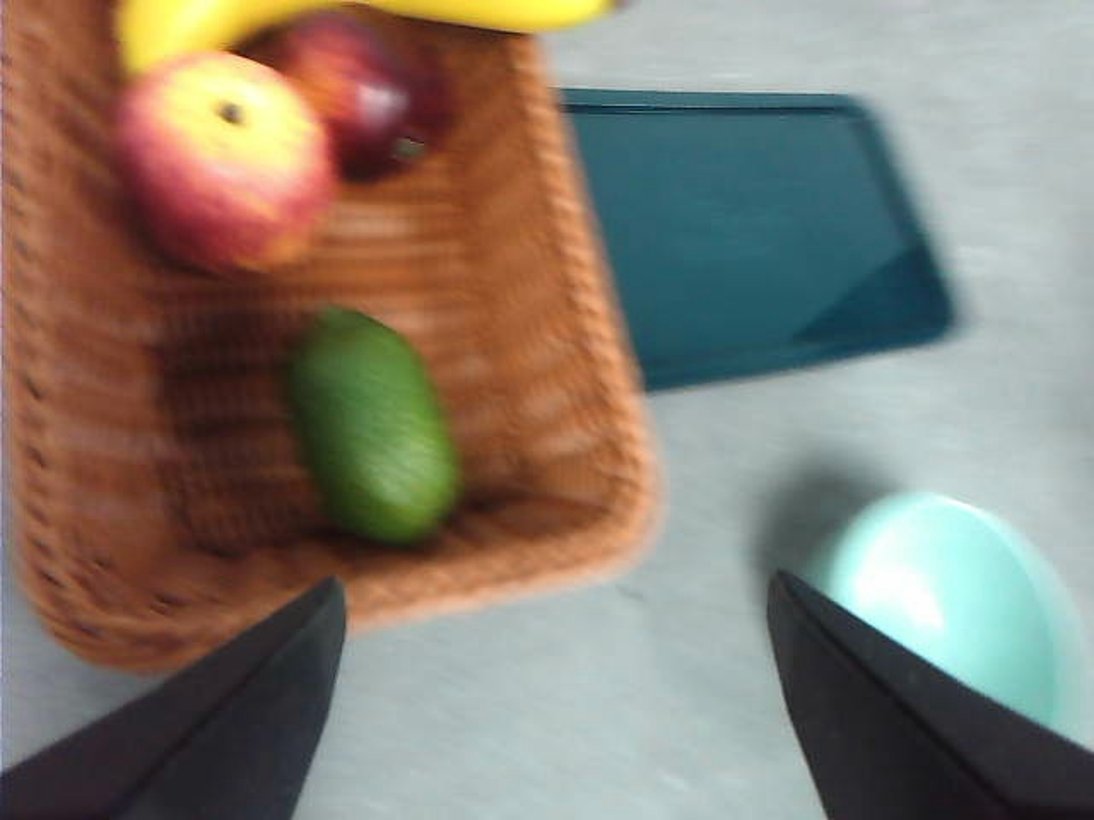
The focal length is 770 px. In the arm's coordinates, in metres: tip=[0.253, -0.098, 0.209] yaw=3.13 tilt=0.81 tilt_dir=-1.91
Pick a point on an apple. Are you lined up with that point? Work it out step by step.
Apple: at (224, 158)
Where the gripper would land if lowered straight down: (402, 679)
Error right in the picture ≈ -0.079 m
Error up in the picture ≈ 0.151 m
Picture right, in the arm's axes = (cos(yaw), sin(yaw)) = (cos(3.13), sin(3.13)) = (-1.000, 0.012)
Picture up, in the arm's axes = (-sin(yaw), cos(yaw)) = (-0.012, -1.000)
Move = error right × picture right + error up × picture up = -0.079 × (-1.000, 0.012) + 0.151 × (-0.012, -1.000) = (0.077, -0.152) m
Goal = tip + move = (0.253, -0.098) + (0.077, -0.152) = (0.330, -0.250) m
Distance to move = √(0.077² + (-0.152)²) = 0.170 m
Lined up (within 0.02 m)? 0.170 ≥ 0.02, so no
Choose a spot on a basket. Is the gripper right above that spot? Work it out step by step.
Basket: at (582, 327)
Where the gripper would land if lowered straight down: (402, 679)
Error right in the picture ≈ 0.051 m
Error up in the picture ≈ 0.126 m
Picture right, in the arm's axes = (cos(yaw), sin(yaw)) = (cos(3.13), sin(3.13)) = (-1.000, 0.012)
Picture up, in the arm's axes = (-sin(yaw), cos(yaw)) = (-0.012, -1.000)
Move = error right × picture right + error up × picture up = 0.051 × (-1.000, 0.012) + 0.126 × (-0.012, -1.000) = (-0.053, -0.125) m
Goal = tip + move = (0.253, -0.098) + (-0.053, -0.125) = (0.200, -0.223) m
Distance to move = √((-0.053)² + (-0.125)²) = 0.136 m
Lined up (within 0.02 m)? 0.136 ≥ 0.02, so no
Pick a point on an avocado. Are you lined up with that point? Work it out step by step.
Avocado: at (371, 426)
Where the gripper would land if lowered straight down: (402, 679)
Error right in the picture ≈ -0.025 m
Error up in the picture ≈ 0.075 m
Picture right, in the arm's axes = (cos(yaw), sin(yaw)) = (cos(3.13), sin(3.13)) = (-1.000, 0.012)
Picture up, in the arm's axes = (-sin(yaw), cos(yaw)) = (-0.012, -1.000)
Move = error right × picture right + error up × picture up = -0.025 × (-1.000, 0.012) + 0.075 × (-0.012, -1.000) = (0.024, -0.075) m
Goal = tip + move = (0.253, -0.098) + (0.024, -0.075) = (0.277, -0.173) m
Distance to move = √(0.024² + (-0.075)²) = 0.079 m
Lined up (within 0.02 m)? 0.079 ≥ 0.02, so no
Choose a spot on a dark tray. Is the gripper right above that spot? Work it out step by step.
Dark tray: at (744, 224)
Where the gripper would land if lowered straight down: (402, 679)
Error right in the picture ≈ 0.164 m
Error up in the picture ≈ 0.235 m
Picture right, in the arm's axes = (cos(yaw), sin(yaw)) = (cos(3.13), sin(3.13)) = (-1.000, 0.012)
Picture up, in the arm's axes = (-sin(yaw), cos(yaw)) = (-0.012, -1.000)
Move = error right × picture right + error up × picture up = 0.164 × (-1.000, 0.012) + 0.235 × (-0.012, -1.000) = (-0.167, -0.233) m
Goal = tip + move = (0.253, -0.098) + (-0.167, -0.233) = (0.086, -0.331) m
Distance to move = √((-0.167)² + (-0.233)²) = 0.287 m
Lined up (within 0.02 m)? 0.287 ≥ 0.02, so no
